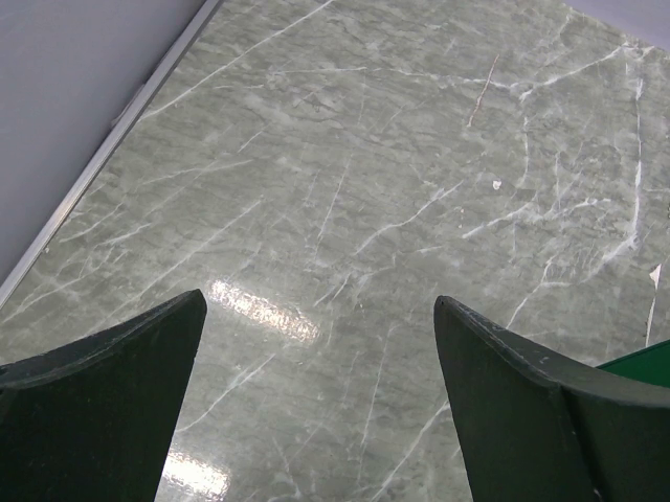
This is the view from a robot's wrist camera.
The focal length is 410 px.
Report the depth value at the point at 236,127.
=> Depth: 14.7 inches.
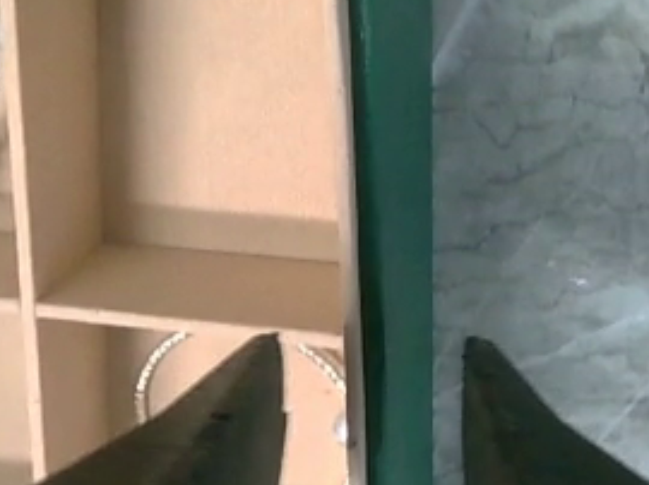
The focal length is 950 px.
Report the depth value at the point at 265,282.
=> Depth: 7.9 inches.
